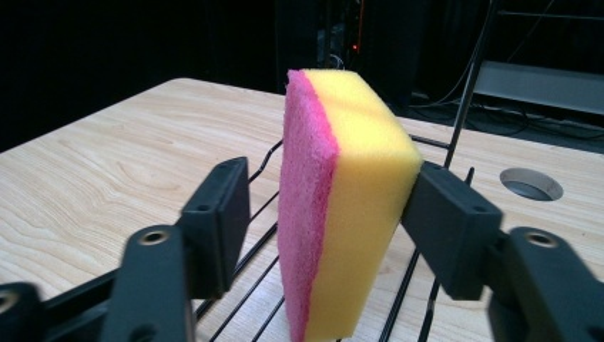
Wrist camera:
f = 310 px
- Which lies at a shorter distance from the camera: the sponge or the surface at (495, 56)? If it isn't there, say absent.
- The sponge.
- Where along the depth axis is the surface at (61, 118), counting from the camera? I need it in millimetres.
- Roughly 907 mm.
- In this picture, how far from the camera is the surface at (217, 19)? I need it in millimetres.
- Roughly 1327 mm.
